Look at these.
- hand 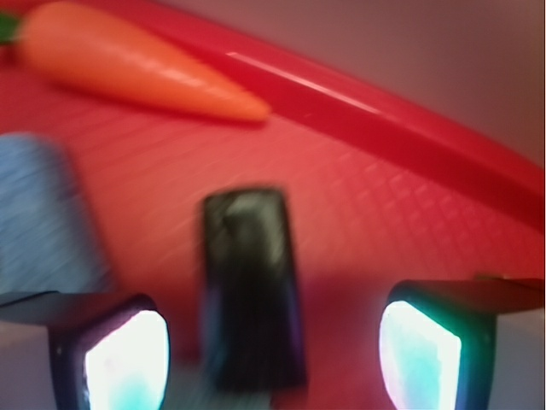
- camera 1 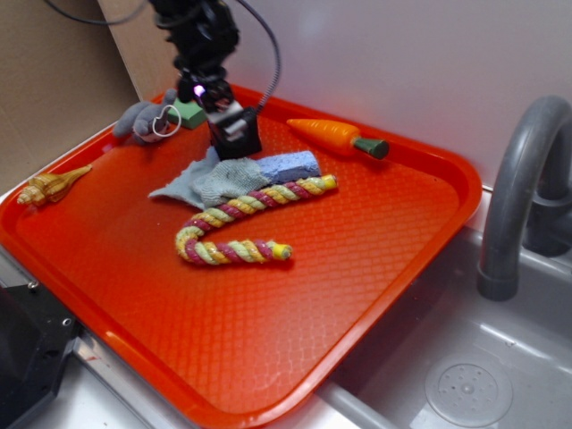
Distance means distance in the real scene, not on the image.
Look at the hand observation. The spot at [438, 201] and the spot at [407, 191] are 1.5 cm apart.
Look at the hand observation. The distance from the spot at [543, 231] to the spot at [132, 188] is 19.2 cm.
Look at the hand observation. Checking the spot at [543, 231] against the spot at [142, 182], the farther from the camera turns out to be the spot at [543, 231].
